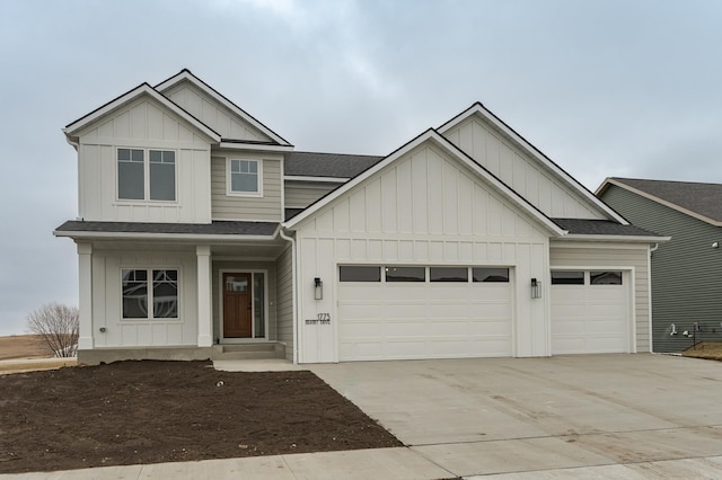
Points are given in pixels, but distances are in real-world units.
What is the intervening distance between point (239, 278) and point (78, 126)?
5.57 meters

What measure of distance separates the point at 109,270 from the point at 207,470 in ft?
34.7

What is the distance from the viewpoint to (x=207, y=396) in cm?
993

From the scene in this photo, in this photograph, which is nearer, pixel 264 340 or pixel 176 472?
pixel 176 472

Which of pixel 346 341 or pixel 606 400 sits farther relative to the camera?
pixel 346 341

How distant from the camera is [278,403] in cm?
927

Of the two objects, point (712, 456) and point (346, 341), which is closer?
point (712, 456)

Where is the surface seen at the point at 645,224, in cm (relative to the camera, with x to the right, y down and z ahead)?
(1159, -62, 2505)

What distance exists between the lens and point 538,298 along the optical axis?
14.9 metres

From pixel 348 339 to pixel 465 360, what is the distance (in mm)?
2782

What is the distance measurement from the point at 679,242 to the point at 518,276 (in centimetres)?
1182

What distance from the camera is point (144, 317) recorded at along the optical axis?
15.5 m

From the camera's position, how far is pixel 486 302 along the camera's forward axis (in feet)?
48.5

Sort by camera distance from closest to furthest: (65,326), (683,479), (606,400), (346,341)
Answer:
(683,479) < (606,400) < (346,341) < (65,326)

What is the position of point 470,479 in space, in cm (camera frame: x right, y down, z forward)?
(104, 227, 582)

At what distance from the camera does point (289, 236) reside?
13.8 metres

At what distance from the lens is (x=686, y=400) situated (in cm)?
988

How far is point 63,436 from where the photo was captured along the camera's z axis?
7.41 metres

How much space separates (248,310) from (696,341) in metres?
16.6

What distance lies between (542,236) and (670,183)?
1462cm

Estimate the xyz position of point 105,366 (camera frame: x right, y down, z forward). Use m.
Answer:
(-5.73, 2.85, 13.80)

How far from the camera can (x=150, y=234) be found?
14109 mm

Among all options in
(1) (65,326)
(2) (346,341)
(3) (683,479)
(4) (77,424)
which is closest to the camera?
(3) (683,479)
